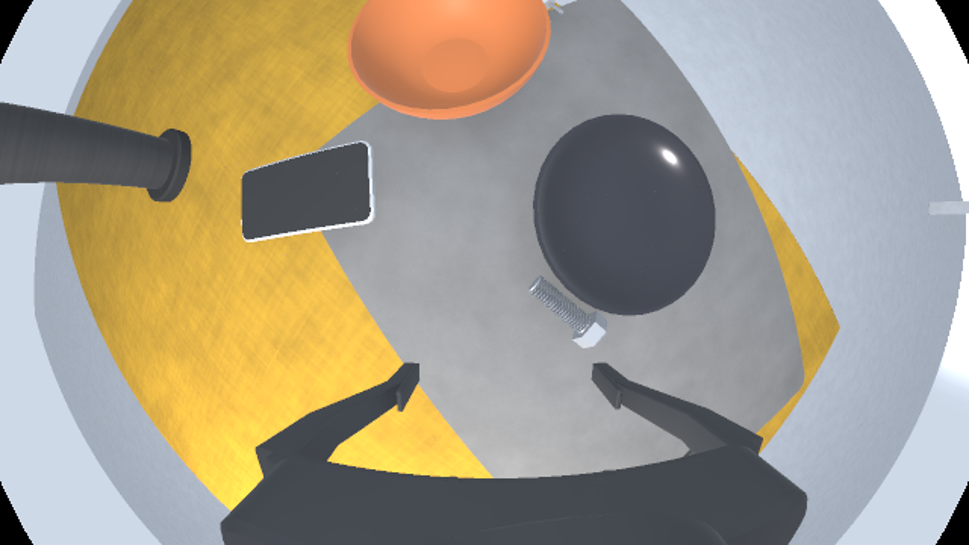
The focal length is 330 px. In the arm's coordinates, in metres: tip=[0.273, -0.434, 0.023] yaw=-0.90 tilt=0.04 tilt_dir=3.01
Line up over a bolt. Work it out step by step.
Bolt: at (571, 314)
Going straight down, the gripper lands at: (504, 327)
Gap right in the picture ≈ 0.050 m
Gap up in the picture ≈ 0.014 m
Picture right, in the arm's axes = (cos(yaw), sin(yaw)) = (cos(-0.90), sin(-0.90)) = (0.622, -0.783)
Picture up, in the arm's axes = (-sin(yaw), cos(yaw)) = (0.783, 0.622)
Move = gap right * picture right + gap up * picture up = 0.050 * (0.622, -0.783) + 0.014 * (0.783, 0.622) = (0.042, -0.030) m
Goal = tip + move = (0.273, -0.434) + (0.042, -0.030) = (0.315, -0.464) m
Distance to move = sqrt(0.042^2 + (-0.030)^2) = 0.052 m
Already lined up (within 0.02 m)? 0.052 >= 0.02, so no
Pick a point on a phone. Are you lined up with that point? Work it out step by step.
Phone: at (309, 193)
Going straight down, the gripper lands at: (504, 327)
Gap right in the picture ≈ -0.163 m
Gap up in the picture ≈ 0.109 m
Picture right, in the arm's axes = (cos(yaw), sin(yaw)) = (cos(-0.90), sin(-0.90)) = (0.622, -0.783)
Picture up, in the arm's axes = (-sin(yaw), cos(yaw)) = (0.783, 0.622)
Move = gap right * picture right + gap up * picture up = -0.163 * (0.622, -0.783) + 0.109 * (0.783, 0.622) = (-0.016, 0.195) m
Goal = tip + move = (0.273, -0.434) + (-0.016, 0.195) = (0.257, -0.239) m
Distance to move = sqrt((-0.016)^2 + 0.195^2) = 0.196 m
Lined up (within 0.02 m)? 0.196 >= 0.02, so no
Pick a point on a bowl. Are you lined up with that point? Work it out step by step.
Bowl: at (624, 214)
Going straight down, the gripper lands at: (504, 327)
Gap right in the picture ≈ 0.094 m
Gap up in the picture ≈ 0.091 m
Picture right, in the arm's axes = (cos(yaw), sin(yaw)) = (cos(-0.90), sin(-0.90)) = (0.622, -0.783)
Picture up, in the arm's axes = (-sin(yaw), cos(yaw)) = (0.783, 0.622)
Move = gap right * picture right + gap up * picture up = 0.094 * (0.622, -0.783) + 0.091 * (0.783, 0.622) = (0.130, -0.017) m
Goal = tip + move = (0.273, -0.434) + (0.130, -0.017) = (0.403, -0.451) m
Distance to move = sqrt(0.130^2 + (-0.017)^2) = 0.131 m
Lined up (within 0.02 m)? 0.131 >= 0.02, so no
